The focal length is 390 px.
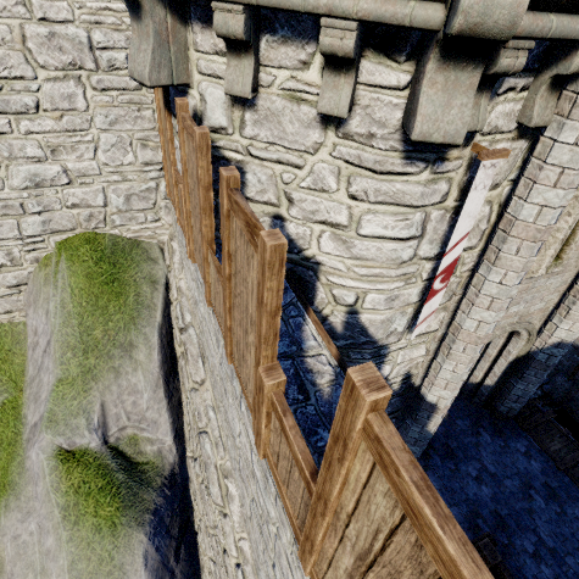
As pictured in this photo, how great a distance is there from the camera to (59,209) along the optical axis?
6821 millimetres

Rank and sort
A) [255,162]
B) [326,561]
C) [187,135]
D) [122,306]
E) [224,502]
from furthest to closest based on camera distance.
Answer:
1. [122,306]
2. [224,502]
3. [255,162]
4. [187,135]
5. [326,561]

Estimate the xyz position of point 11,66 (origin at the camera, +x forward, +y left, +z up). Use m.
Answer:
(5.34, 3.88, 3.12)

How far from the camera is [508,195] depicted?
4.99 metres

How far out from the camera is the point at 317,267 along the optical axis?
17.3ft

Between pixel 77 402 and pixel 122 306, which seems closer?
pixel 77 402

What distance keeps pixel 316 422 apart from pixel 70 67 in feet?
19.6

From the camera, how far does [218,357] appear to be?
17.5 ft

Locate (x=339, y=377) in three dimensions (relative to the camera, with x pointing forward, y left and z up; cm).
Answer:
(411, -52, -90)

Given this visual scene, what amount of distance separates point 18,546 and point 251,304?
7.12m

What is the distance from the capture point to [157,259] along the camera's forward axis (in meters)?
7.91

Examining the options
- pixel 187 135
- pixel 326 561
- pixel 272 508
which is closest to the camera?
pixel 326 561

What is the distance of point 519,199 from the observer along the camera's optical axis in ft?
15.4

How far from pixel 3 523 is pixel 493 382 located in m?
10.1

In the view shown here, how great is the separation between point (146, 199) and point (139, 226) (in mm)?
597

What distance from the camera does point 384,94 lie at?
146 inches

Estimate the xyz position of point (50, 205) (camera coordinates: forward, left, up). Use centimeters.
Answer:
(673, 413, 147)

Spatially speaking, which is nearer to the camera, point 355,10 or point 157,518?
point 355,10

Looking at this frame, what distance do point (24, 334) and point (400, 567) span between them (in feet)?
28.1

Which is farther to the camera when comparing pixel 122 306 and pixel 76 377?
pixel 122 306

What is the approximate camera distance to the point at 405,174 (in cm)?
420

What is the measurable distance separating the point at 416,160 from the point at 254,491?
166 inches

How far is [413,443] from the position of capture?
8.19 metres
